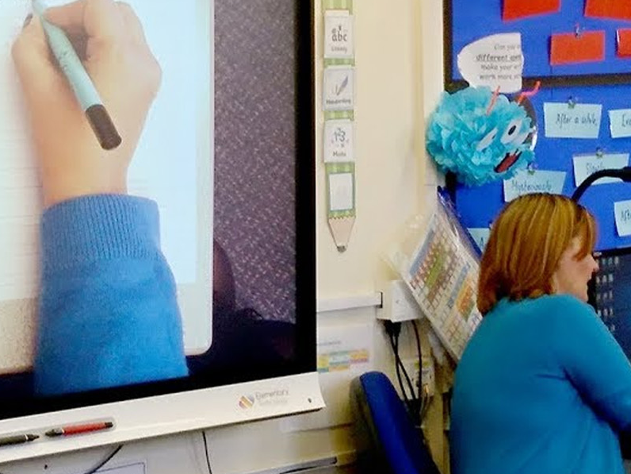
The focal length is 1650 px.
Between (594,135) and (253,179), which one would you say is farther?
(594,135)

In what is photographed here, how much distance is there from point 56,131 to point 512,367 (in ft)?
3.06

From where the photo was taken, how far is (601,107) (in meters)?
3.81

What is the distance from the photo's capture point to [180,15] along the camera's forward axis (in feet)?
9.84

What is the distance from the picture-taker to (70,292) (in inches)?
113

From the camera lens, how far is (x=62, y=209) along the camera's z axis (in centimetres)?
286

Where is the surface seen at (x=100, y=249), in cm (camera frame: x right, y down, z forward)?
(-38, 2, 291)

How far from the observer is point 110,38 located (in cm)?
291

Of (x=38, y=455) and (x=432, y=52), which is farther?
(x=432, y=52)

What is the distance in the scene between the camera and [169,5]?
9.79 ft

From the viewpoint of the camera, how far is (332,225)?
10.9 feet

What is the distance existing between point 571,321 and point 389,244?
1.79 feet

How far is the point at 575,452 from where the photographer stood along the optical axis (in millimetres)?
3069

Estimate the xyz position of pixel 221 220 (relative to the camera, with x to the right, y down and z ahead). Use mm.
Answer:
(-176, -31, 3082)

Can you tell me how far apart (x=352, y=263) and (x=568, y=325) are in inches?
21.8

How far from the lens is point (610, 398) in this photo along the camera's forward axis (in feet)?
9.96

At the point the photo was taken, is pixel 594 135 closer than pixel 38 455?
No

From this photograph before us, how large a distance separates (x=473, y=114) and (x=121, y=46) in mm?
814

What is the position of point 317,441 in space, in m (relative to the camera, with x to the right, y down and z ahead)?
(0.00, 0.42, 3.38)

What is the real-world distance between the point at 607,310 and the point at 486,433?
667mm

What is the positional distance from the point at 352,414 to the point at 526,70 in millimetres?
869
